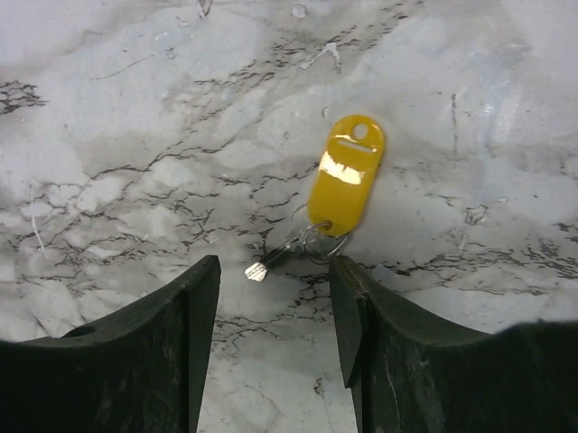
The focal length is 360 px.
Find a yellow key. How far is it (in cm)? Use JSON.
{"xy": [352, 155], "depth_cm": 13.9}
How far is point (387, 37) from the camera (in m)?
0.129
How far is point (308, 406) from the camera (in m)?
0.174
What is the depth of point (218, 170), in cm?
16.1
